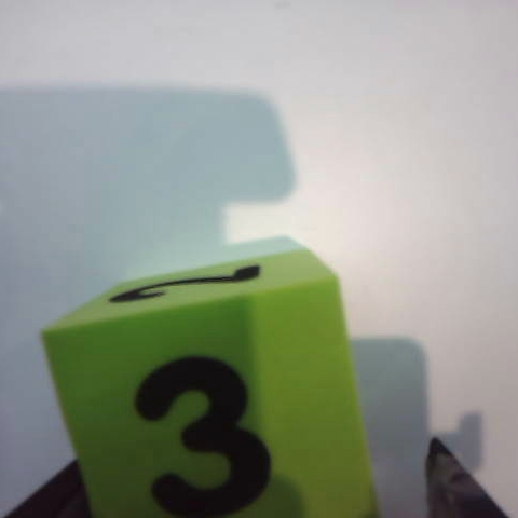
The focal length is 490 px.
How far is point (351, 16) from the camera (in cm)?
12.3
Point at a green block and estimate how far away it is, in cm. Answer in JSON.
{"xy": [206, 387], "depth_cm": 8.0}
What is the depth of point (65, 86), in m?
0.119
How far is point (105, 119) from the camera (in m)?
0.120
